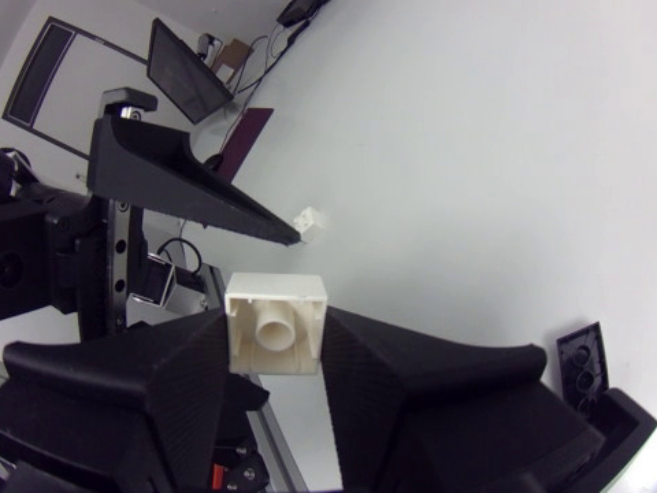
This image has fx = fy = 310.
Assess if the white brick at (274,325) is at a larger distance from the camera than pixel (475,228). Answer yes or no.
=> no
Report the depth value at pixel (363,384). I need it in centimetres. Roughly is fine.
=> about 7 centimetres
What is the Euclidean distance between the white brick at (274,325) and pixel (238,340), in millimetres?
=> about 13 millimetres
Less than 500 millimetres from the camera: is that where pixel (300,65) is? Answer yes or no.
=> no
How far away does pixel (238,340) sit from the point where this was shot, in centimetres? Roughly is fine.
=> about 10 centimetres
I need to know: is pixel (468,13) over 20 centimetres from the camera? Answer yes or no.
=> yes
